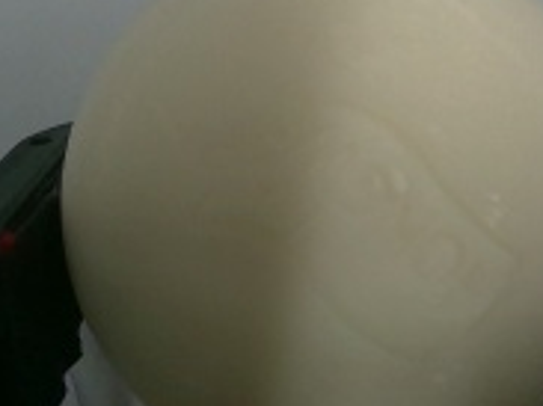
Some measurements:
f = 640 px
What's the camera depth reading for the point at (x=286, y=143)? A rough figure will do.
0.07 m
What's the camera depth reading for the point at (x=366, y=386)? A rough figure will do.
0.07 m
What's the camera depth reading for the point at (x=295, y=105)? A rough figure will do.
0.07 m
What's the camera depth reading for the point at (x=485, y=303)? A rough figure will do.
0.07 m
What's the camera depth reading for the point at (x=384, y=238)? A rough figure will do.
0.07 m
